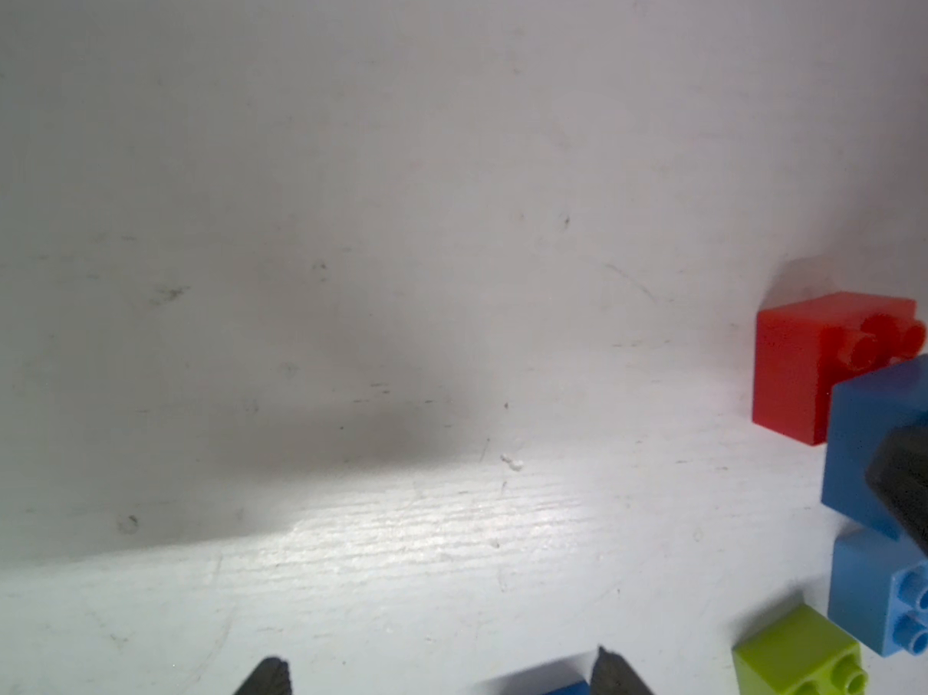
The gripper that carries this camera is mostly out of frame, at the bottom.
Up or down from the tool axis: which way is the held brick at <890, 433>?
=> up
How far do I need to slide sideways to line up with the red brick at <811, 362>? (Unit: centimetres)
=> 9.0 cm right
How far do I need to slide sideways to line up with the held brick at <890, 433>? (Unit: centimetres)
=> 9.7 cm right
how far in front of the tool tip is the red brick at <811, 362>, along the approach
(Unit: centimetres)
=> 5.5 cm
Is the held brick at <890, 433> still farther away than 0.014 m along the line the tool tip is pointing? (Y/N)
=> Y
